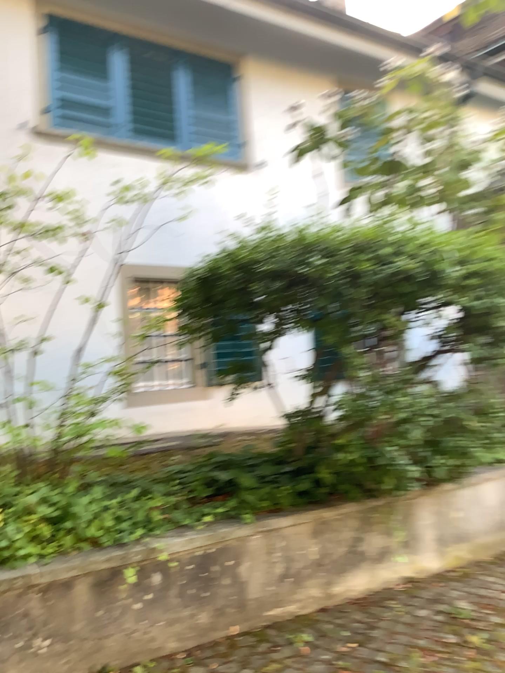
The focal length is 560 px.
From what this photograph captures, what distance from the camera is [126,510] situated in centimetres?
269

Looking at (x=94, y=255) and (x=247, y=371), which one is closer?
(x=94, y=255)

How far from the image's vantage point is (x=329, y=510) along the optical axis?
304 cm

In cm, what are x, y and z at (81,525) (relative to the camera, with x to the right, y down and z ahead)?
(-75, 87, 248)

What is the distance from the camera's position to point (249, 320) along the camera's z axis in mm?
2896

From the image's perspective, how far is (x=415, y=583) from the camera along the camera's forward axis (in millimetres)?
3188

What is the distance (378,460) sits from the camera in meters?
2.77

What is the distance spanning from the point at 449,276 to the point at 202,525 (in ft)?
5.53

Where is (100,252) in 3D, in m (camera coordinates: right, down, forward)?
(-0.84, -0.42, 3.08)

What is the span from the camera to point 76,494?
2.74m

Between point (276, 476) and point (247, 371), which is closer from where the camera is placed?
point (276, 476)

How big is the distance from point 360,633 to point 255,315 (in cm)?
159

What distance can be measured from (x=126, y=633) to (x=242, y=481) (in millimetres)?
990

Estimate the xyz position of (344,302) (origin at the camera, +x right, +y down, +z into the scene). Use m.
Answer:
(0.43, -0.12, 2.56)

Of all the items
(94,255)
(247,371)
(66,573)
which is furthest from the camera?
(247,371)

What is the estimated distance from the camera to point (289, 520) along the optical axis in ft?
9.46

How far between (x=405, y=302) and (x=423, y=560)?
1.72m

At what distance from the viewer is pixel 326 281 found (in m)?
2.54

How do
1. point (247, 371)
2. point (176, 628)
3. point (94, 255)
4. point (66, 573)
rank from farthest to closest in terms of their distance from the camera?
1. point (247, 371)
2. point (94, 255)
3. point (176, 628)
4. point (66, 573)

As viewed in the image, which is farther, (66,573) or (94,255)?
(94,255)

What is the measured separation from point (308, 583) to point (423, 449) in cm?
92

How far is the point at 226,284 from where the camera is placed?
2.81 metres

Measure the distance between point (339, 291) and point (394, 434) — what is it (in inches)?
33.3
